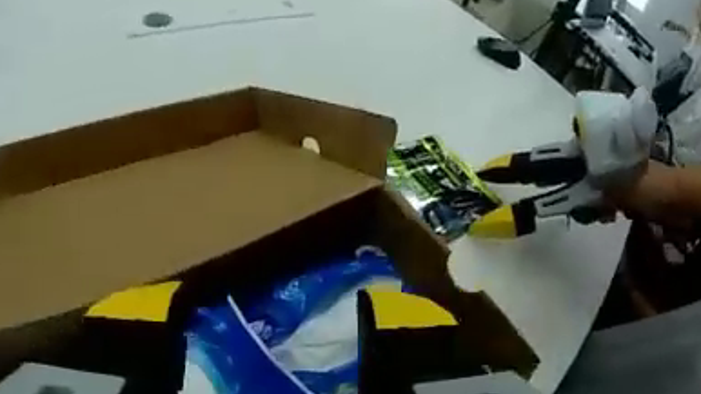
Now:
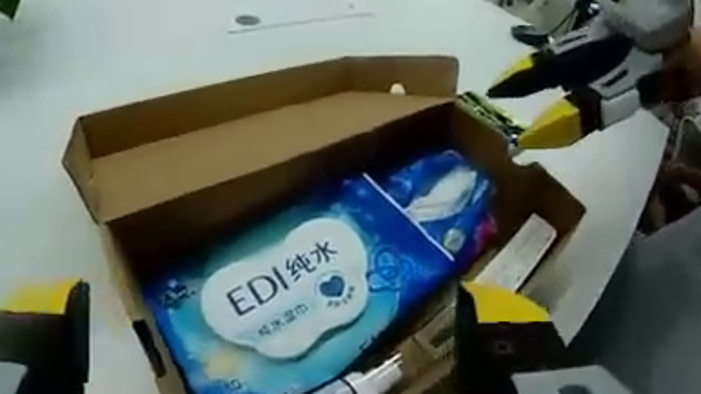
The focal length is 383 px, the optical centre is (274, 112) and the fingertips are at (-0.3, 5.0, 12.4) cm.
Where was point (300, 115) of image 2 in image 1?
[179, 174]
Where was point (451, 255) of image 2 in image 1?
out of view
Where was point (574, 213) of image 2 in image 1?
[523, 360]
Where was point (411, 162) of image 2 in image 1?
[307, 270]
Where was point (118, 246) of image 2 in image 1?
out of view
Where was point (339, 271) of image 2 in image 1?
out of view
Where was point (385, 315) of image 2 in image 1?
out of view
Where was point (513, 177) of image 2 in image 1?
[449, 298]
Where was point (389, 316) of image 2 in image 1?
out of view
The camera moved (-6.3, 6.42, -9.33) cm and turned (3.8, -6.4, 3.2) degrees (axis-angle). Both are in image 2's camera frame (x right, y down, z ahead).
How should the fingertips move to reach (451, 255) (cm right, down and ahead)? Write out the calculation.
In image 1: out of view, so can't triangulate
Depth ≈ 22.7 cm
Right of the camera ≈ 12.0 cm
Down from the camera ≈ 9.7 cm
From the fingertips = (right, down, depth) - fingertips = (12.0, 9.7, 22.7) - (-0.3, 5.0, 12.4) = (12.3, 4.7, 10.3) cm
Would the fingertips close on that exact spot? no
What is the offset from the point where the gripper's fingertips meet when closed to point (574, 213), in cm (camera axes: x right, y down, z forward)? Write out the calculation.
In image 1: (523, 360)
Lens distortion: too large to triangulate
Depth ≈ 21.4 cm
Right of the camera ≈ 22.5 cm
Down from the camera ≈ 7.6 cm
From the fingertips = (right, down, depth) - fingertips = (22.5, 7.6, 21.4) - (-0.3, 5.0, 12.4) = (22.8, 2.6, 9.0) cm
Would the fingertips close on that exact spot? no
